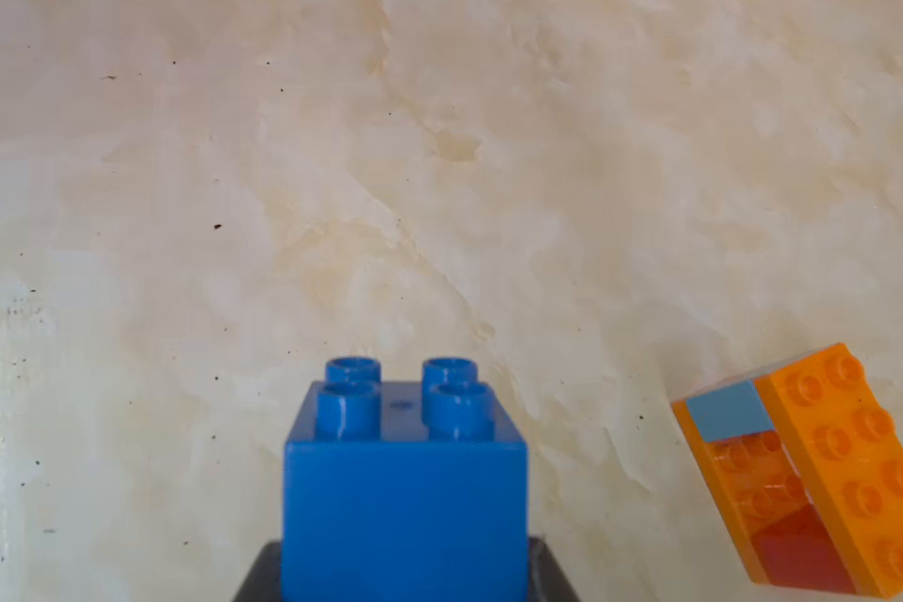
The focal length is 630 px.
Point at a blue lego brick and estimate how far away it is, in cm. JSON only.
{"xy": [406, 496], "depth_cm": 7.6}
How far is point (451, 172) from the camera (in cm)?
27.9
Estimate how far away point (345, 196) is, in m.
0.265
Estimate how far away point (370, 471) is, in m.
0.076
